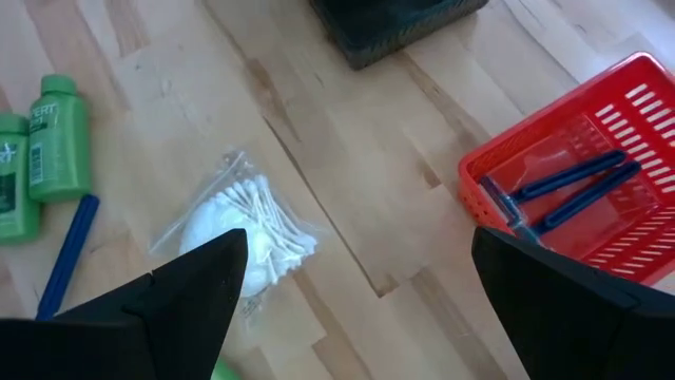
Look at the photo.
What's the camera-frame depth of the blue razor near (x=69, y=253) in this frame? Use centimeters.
24.3 cm
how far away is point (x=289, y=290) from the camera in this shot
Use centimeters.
24.4 cm
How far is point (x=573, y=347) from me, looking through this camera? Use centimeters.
7.4 cm
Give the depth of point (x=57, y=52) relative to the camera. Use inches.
11.8 in
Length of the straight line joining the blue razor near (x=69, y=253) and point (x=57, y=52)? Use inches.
7.2 in
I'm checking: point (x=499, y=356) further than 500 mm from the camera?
no
